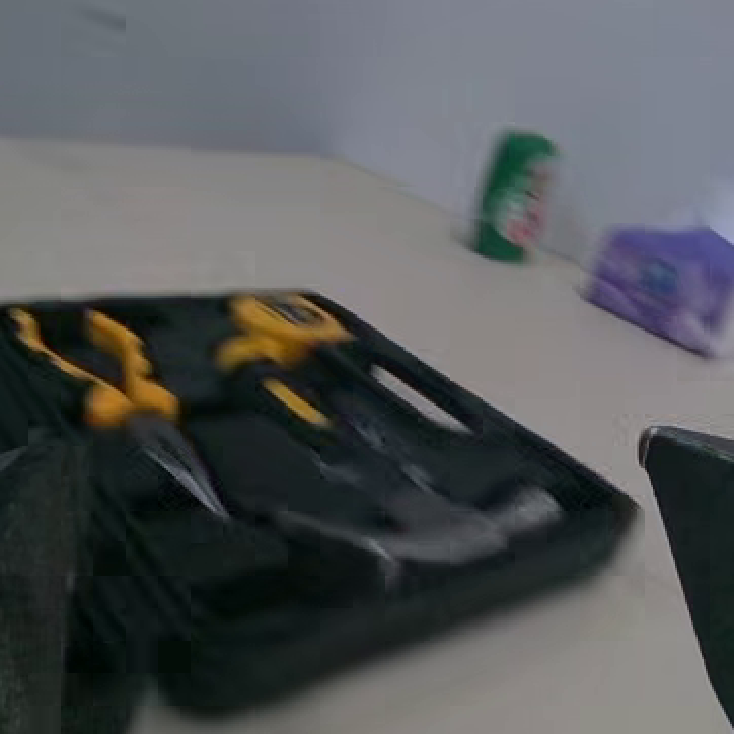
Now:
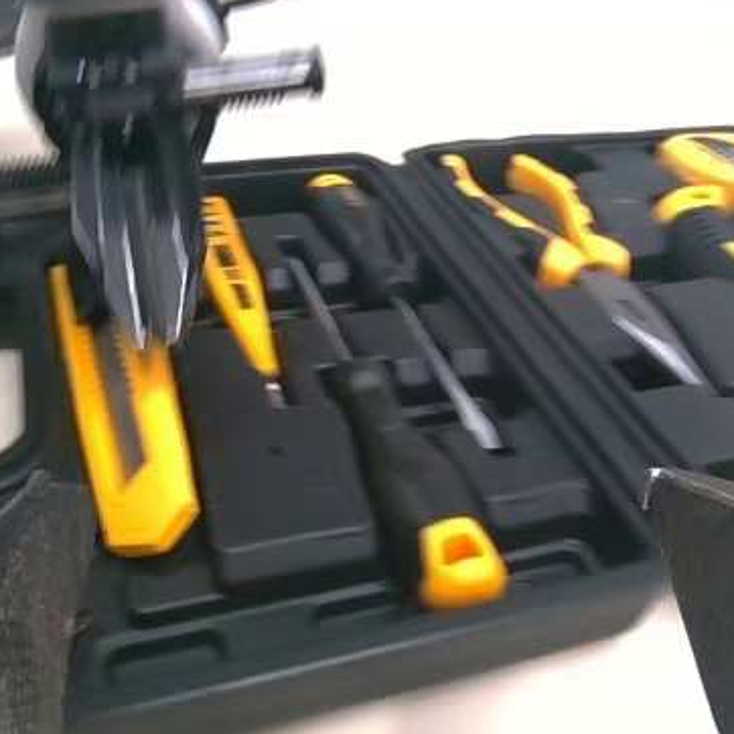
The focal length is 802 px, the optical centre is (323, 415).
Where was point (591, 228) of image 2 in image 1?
[145, 376]
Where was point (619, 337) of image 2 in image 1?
[146, 475]
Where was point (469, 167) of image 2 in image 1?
[37, 321]
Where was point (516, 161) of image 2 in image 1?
[86, 316]
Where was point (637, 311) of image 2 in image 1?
[173, 450]
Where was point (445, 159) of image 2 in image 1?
[12, 313]
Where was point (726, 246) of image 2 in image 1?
[267, 389]
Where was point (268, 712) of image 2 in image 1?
out of view
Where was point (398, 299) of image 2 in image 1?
out of view
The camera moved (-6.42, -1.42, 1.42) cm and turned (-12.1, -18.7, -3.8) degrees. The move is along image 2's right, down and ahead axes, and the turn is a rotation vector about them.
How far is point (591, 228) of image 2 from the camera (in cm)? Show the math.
In image 1: (145, 376)
Lens distortion: small
Without the rotation = (145, 376) rotated by (12.1, 18.7, 3.8) degrees = (418, 199)
Parallax in x = 418 − 591 = -173 px
Pixels from centre = 418 − 323 = 95 px
Depth = (focal length × move right − pixels from centre × move ahead) ÷ parallax = (802 × (-6.42) − 95 × 1.42) ÷ (-173) = (-5148.84 − 134.9) ÷ (-173) = -5283.74 ÷ (-173) = 30.5 cm
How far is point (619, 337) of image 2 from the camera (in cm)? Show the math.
In image 1: (146, 475)
Lens distortion: small
Without the rotation = (146, 475) rotated by (12.1, 18.7, 3.8) degrees = (413, 301)
Parallax in x = 413 − 619 = -206 px
Pixels from centre = 413 − 323 = 90 px
Depth = (focal length × move right − pixels from centre × move ahead) ÷ parallax = (802 × (-6.42) − 90 × 1.42) ÷ (-206) = (-5148.84 − 127.8) ÷ (-206) = -5276.64 ÷ (-206) = 25.6 cm
